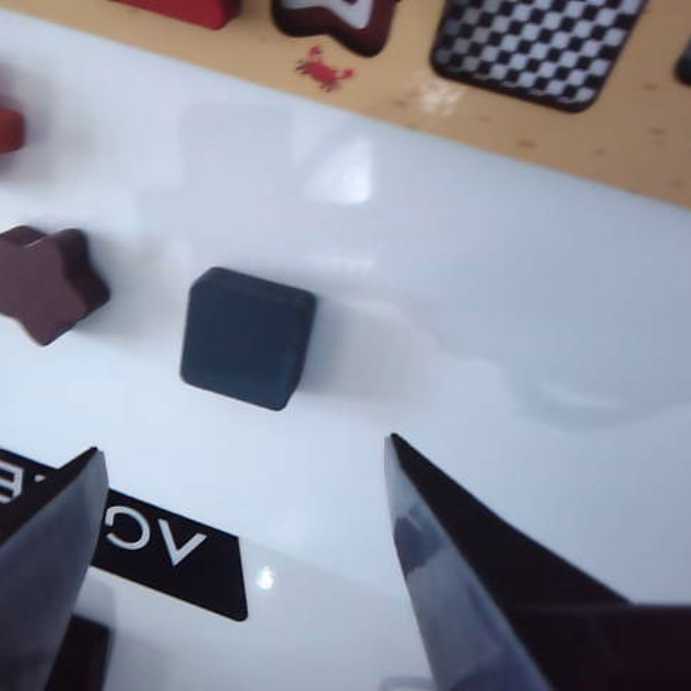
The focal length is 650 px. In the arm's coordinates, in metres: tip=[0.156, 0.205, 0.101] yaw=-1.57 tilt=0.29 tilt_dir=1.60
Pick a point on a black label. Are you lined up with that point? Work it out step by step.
Black label: at (187, 570)
Spot straight below the gripper: (295, 376)
Gap right in the image ≈ -0.051 m
Gap up in the image ≈ -0.137 m
Image right, in the arm's axes = (cos(yaw), sin(yaw)) = (cos(-1.57), sin(-1.57)) = (0.001, -1.000)
Image up, in the arm's axes = (-sin(yaw), cos(yaw)) = (1.000, 0.001)
Move = gap right * image right + gap up * image up = -0.051 * (0.001, -1.000) + (-0.137) * (1.000, 0.001) = (-0.137, 0.051) m
New position = tip + move = (0.156, 0.205) + (-0.137, 0.051) = (0.019, 0.256) m
Length of the move = sqrt((-0.137)^2 + 0.051^2) = 0.146 m
Lined up (within 0.02 m)? 0.146 >= 0.02, so no
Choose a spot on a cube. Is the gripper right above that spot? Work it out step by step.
Cube: at (245, 337)
Spot straight below the gripper: (295, 376)
Gap right in the image ≈ -0.014 m
Gap up in the image ≈ 0.009 m
Image right, in the arm's axes = (cos(yaw), sin(yaw)) = (cos(-1.57), sin(-1.57)) = (0.001, -1.000)
Image up, in the arm's axes = (-sin(yaw), cos(yaw)) = (1.000, 0.001)
Move = gap right * image right + gap up * image up = -0.014 * (0.001, -1.000) + 0.009 * (1.000, 0.001) = (0.009, 0.014) m
New position = tip + move = (0.156, 0.205) + (0.009, 0.014) = (0.165, 0.219) m
Length of the move = sqrt(0.009^2 + 0.014^2) = 0.017 m
Lined up (within 0.02 m)? 0.017 < 0.02, so yes
